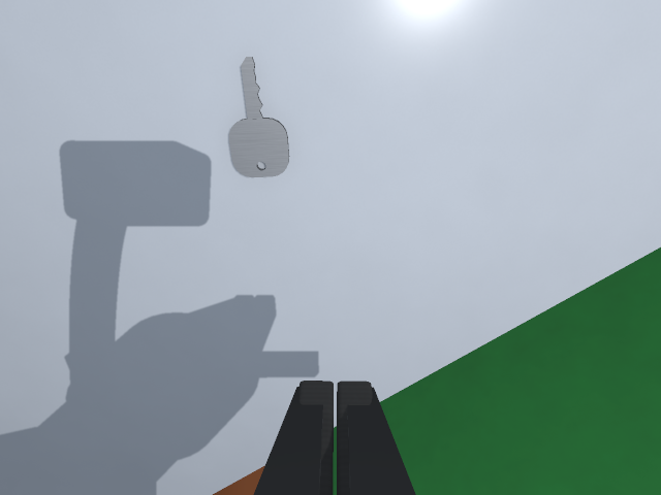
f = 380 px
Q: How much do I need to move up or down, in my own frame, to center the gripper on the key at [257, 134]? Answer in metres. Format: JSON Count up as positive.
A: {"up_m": 0.045}
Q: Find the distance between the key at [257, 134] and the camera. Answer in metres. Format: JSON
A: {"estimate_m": 0.159}
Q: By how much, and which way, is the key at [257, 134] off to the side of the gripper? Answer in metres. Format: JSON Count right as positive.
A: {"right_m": -0.033}
